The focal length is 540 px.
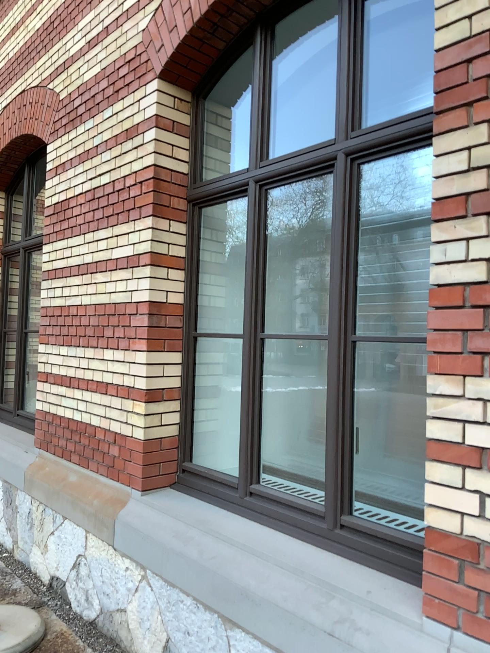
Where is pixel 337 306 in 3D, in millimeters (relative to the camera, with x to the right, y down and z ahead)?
(403, -58, 2344)

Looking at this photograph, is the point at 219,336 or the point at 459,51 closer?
the point at 459,51

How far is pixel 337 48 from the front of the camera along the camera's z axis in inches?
94.1

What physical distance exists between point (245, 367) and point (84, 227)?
1.71 metres

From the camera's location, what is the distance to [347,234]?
7.60 ft

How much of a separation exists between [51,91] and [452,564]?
4.26 metres

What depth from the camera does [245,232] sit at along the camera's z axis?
2.80 m

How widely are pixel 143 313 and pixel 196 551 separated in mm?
1318

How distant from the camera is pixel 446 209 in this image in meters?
1.73

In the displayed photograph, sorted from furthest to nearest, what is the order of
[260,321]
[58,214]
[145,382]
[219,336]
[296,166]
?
[58,214] > [219,336] > [145,382] > [260,321] > [296,166]

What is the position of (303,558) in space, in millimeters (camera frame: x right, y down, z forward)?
(239, 956, 2156)

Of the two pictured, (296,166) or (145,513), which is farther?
(145,513)

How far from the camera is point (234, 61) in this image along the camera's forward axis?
3023 mm

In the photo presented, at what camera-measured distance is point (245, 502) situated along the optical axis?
268 cm

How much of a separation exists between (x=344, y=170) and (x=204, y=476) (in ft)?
5.98

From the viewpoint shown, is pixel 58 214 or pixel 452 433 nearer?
pixel 452 433

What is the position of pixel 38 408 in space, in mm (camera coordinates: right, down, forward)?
(-1601, 691, 4203)

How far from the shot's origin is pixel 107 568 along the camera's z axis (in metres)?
3.09

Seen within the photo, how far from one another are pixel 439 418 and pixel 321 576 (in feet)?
2.62

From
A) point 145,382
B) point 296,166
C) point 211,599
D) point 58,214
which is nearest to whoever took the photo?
point 211,599

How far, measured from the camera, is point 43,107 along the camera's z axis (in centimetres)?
441

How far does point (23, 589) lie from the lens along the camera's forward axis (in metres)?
3.55

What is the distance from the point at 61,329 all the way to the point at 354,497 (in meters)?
2.40
